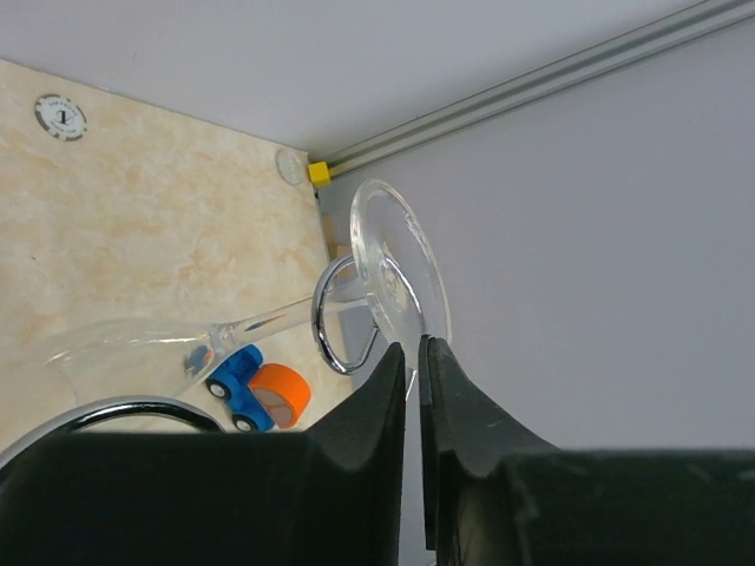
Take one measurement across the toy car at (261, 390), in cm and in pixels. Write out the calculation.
Actual span ~ 7.5 cm
Edges: (231, 413), (292, 369)
Span in pixels = sqrt((292 - 231)**2 + (413 - 369)**2) = 75 px
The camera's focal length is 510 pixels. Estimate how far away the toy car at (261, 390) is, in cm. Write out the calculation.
Depth = focal length * actual span / span in pixels = 510 * 7.5 / 75 = 51.0 cm
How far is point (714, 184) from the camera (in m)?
0.565
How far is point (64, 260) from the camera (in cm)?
41.1
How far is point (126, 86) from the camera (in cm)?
47.9
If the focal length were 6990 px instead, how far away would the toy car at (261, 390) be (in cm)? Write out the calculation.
Depth = focal length * actual span / span in pixels = 6990 * 7.5 / 75 = 699.0 cm
